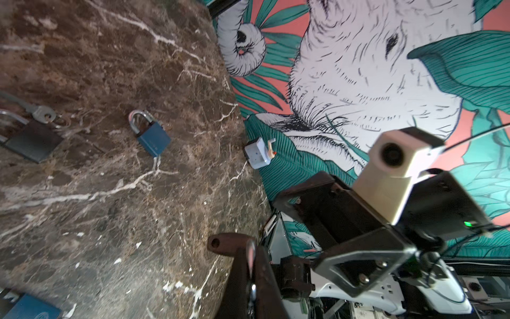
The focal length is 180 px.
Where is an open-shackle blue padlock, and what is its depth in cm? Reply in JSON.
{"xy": [154, 138], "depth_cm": 29.1}
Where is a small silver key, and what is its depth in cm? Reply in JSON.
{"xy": [43, 113], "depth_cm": 19.0}
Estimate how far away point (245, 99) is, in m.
0.70
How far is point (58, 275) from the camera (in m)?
0.18
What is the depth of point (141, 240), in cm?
25.6
